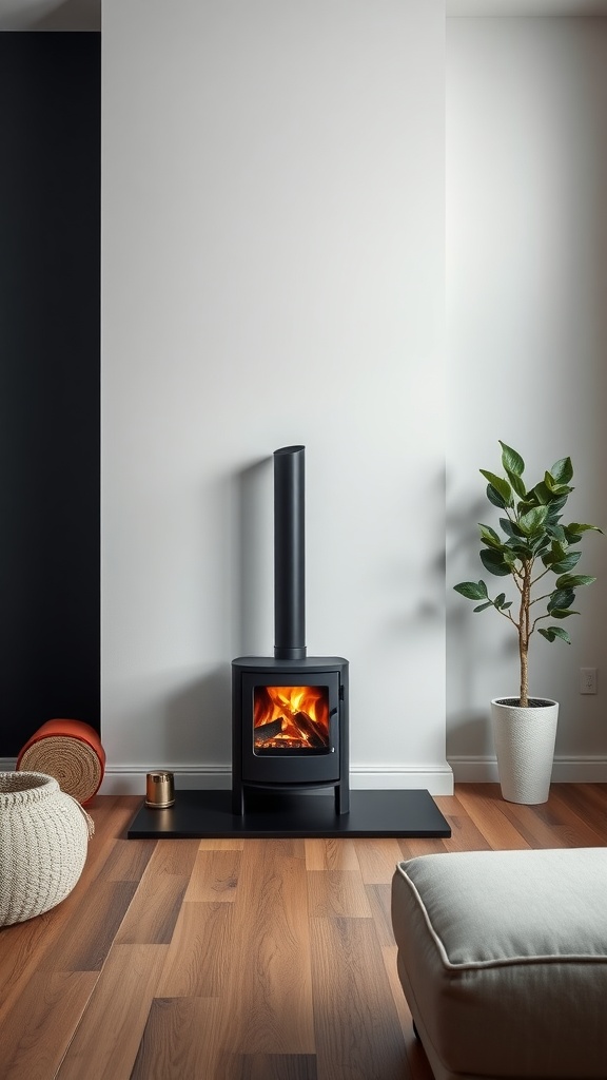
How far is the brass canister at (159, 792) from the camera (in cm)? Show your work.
Edge pixels: (159, 770), (159, 810)
True size ≈ 15.1 cm
Size in the image = 810 − 770 = 40 px
Focal length ≈ 900 px
Distance = focal length × true size ÷ size in the image = 900 × 15.1 ÷ 40 = 339.8 cm
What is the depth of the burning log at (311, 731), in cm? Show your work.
Edge pixels: (299, 711), (325, 747)
True size ≈ 16.7 cm
Size in the image = √((325 − 299)² + (747 − 711)²) = 44 px
Distance = focal length × true size ÷ size in the image = 900 × 16.7 ÷ 44 = 341.6 cm
